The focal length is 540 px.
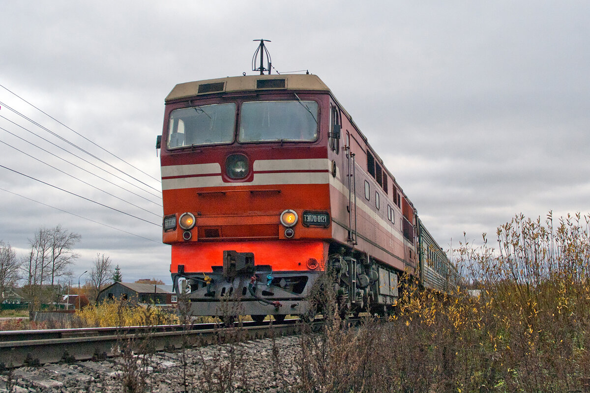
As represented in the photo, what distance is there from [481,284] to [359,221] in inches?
136

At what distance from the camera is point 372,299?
10211 mm

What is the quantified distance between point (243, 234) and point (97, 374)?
4.18 m

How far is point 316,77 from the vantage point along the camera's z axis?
823cm

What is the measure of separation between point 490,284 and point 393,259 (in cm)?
678

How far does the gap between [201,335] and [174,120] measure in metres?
3.72

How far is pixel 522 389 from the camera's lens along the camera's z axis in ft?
12.9

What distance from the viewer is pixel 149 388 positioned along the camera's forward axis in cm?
354

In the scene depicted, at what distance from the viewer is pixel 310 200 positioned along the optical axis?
7758 millimetres

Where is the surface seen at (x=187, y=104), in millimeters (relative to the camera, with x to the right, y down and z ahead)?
(-1674, -1422, 8438)

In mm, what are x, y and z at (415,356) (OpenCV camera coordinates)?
(933, 1240, 4203)

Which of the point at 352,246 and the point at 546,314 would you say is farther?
the point at 352,246

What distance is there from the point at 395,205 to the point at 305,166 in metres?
6.57

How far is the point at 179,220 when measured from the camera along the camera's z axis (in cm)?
809

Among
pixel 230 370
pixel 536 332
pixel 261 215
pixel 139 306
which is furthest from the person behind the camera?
pixel 139 306

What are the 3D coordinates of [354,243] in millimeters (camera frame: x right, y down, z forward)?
(957, 759, 8789)

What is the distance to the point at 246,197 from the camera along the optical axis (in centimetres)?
787

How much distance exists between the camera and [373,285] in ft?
33.8

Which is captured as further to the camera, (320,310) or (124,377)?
(320,310)

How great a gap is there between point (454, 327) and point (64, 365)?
11.4 feet

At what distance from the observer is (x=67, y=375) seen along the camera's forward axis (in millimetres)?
3748

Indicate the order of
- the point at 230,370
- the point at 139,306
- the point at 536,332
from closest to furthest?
the point at 230,370
the point at 536,332
the point at 139,306
